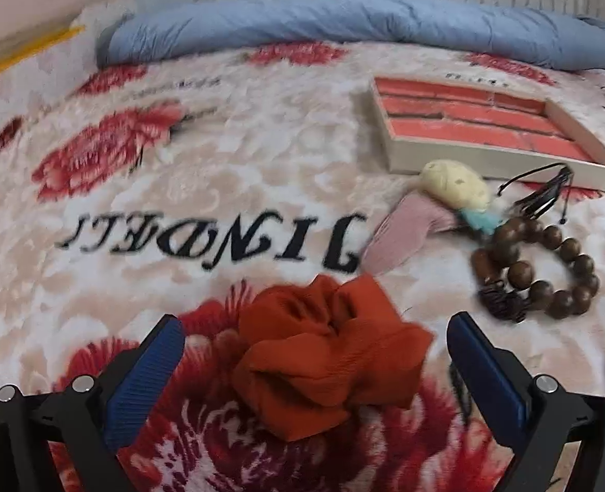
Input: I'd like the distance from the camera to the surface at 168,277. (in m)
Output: That's 0.208m.
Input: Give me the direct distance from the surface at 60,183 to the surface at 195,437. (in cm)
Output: It comes to 36.8cm.
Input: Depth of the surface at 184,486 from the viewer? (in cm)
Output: Estimated at 10.7cm.
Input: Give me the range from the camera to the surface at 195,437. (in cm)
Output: Looks like 12.5cm.
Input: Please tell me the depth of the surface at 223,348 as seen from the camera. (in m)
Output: 0.165m from the camera.
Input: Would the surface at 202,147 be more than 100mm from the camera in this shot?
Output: Yes
